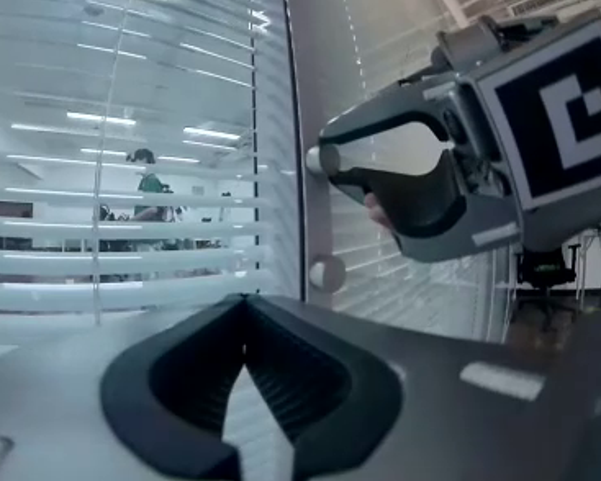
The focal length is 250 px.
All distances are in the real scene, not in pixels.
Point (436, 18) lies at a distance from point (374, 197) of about 100.9 cm.
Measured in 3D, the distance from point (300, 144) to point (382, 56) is 28.1 cm.
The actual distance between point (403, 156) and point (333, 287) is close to 24.0 cm.
